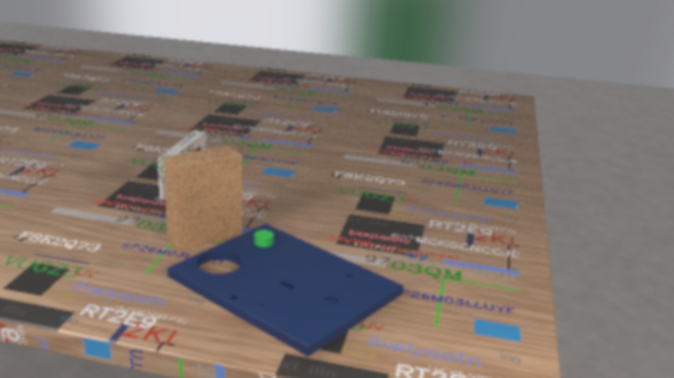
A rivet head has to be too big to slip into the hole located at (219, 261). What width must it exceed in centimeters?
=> 5
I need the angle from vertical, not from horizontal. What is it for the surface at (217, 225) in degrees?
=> 0
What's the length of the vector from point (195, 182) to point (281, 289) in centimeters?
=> 17
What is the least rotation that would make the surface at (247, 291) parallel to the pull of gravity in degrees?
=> 90
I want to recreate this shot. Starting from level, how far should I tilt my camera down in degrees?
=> 24
